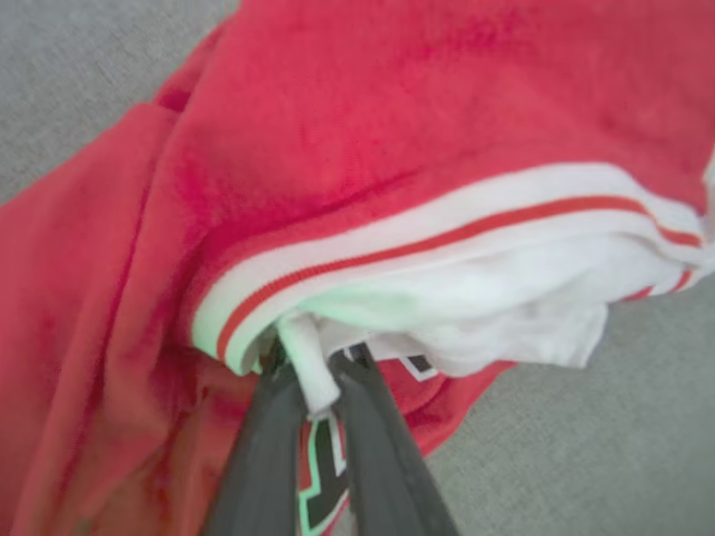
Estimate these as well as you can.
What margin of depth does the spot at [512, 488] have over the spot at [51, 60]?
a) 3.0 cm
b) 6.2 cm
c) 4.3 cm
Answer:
c
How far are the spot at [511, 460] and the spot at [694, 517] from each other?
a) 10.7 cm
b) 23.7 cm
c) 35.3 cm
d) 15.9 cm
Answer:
a
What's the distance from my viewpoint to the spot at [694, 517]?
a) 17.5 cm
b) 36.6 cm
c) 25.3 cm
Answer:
a
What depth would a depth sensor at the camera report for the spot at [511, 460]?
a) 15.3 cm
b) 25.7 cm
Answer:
a
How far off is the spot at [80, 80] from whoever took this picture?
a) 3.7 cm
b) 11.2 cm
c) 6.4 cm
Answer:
b
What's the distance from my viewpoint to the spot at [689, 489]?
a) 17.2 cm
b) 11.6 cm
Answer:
a
